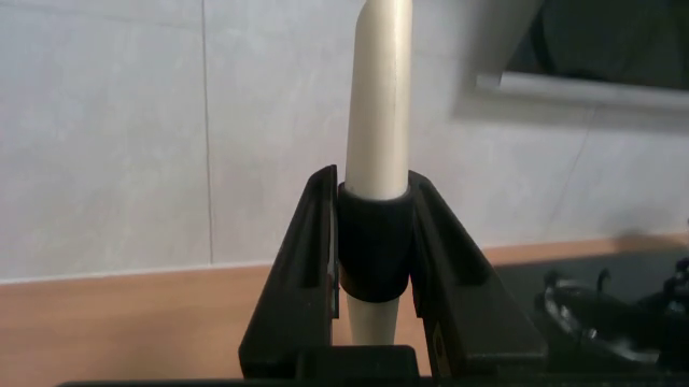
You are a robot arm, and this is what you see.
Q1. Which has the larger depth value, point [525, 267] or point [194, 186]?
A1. Point [525, 267]

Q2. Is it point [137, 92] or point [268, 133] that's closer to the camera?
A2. Point [137, 92]

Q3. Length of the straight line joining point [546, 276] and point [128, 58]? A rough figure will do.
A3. Approx. 0.89 metres

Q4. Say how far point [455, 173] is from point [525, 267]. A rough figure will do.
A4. Approx. 0.28 metres

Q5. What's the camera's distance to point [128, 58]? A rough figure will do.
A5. Approx. 0.47 metres

